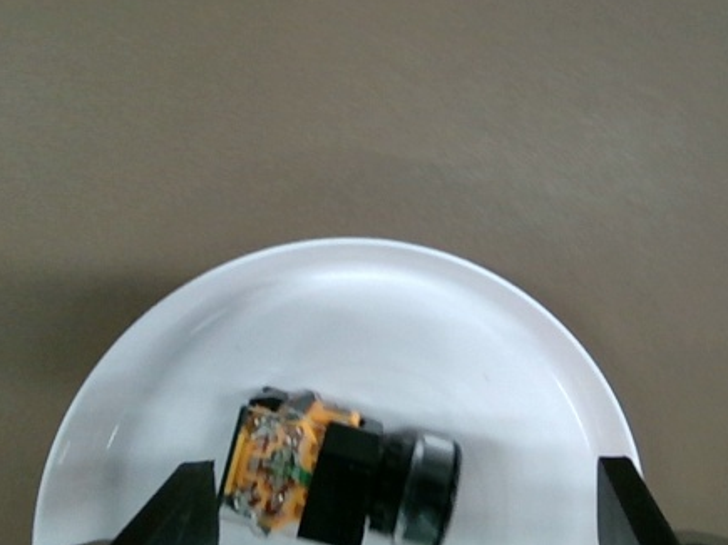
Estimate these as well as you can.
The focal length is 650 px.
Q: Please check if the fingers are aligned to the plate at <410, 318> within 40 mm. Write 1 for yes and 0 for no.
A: 1
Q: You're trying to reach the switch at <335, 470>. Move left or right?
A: Left
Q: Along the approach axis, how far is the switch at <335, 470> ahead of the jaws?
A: 2.1 cm
